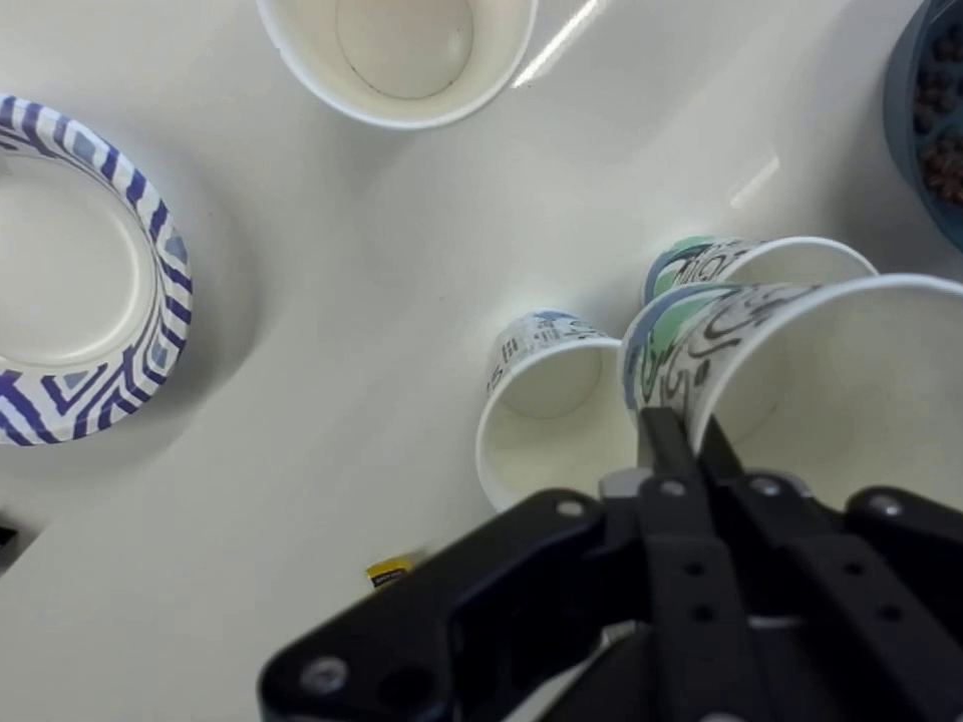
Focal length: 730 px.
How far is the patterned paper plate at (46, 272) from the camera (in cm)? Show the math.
True size ~ 14.5 cm
Edge pixels: (46, 107), (46, 442)
Size in the image = 442 - 107 = 335 px
Depth = focal length * true size / size in the image = 730 * 14.5 / 335 = 31.6 cm
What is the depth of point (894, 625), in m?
0.087
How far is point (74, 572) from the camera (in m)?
0.393
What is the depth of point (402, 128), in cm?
24.3
